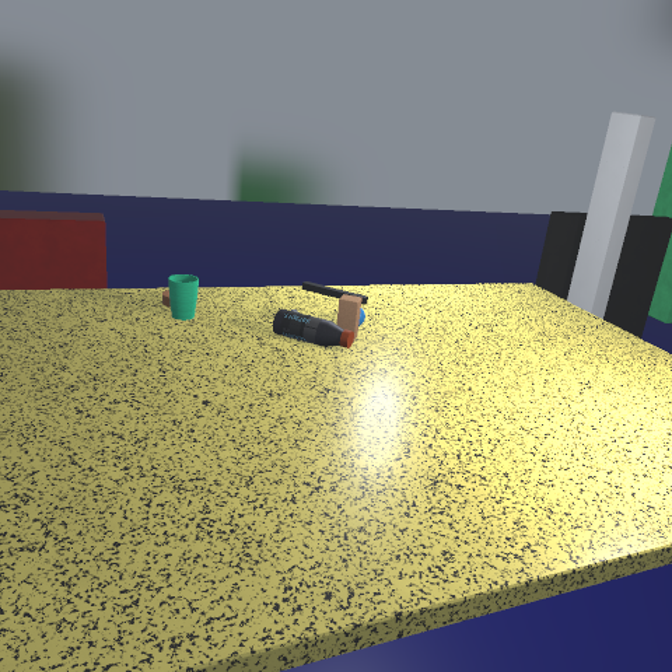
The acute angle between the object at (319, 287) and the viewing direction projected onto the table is 66°.
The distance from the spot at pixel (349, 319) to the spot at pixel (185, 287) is 29 centimetres.
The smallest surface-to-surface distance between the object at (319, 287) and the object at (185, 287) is 28 centimetres.
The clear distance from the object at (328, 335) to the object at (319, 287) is 23 centimetres.
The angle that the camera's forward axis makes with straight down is 69°.
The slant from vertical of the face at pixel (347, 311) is 0°.
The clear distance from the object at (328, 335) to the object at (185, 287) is 15 centimetres.
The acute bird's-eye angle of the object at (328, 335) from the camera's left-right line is 24°.
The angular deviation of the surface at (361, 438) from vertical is 90°.
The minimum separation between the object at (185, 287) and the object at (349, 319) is 25 centimetres.
